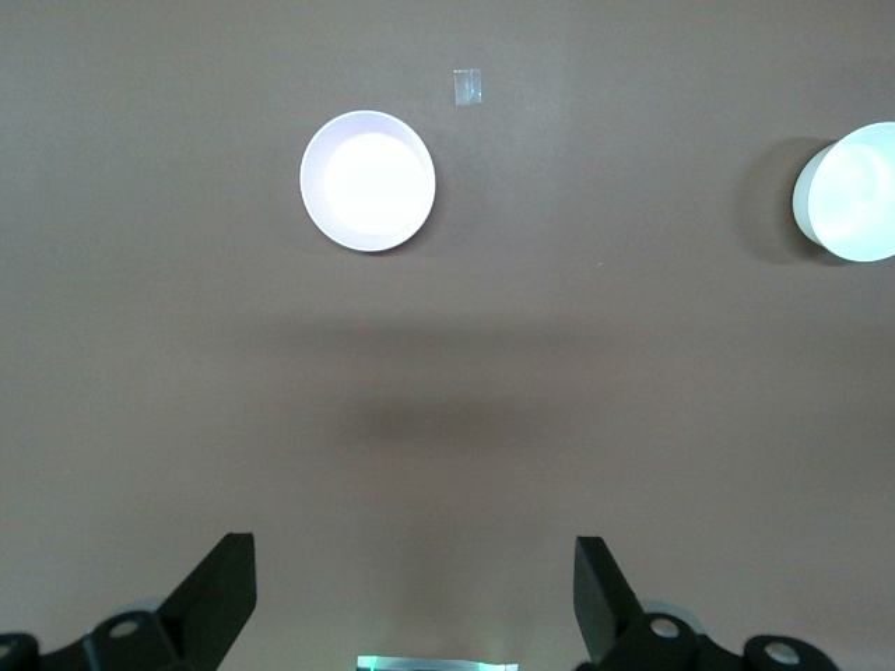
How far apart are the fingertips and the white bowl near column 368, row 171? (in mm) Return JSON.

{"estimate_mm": 416}

